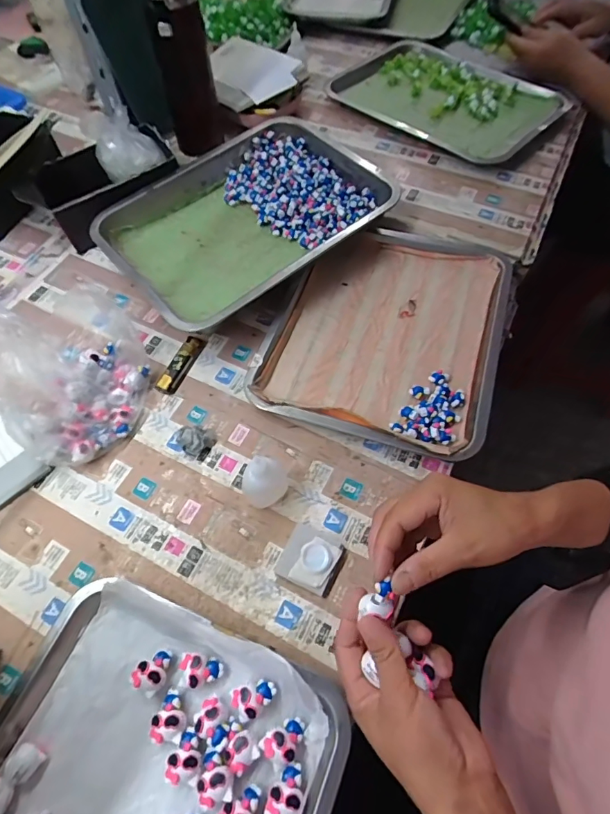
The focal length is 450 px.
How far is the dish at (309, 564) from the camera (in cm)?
41.8
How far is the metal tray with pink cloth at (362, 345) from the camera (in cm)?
54.0
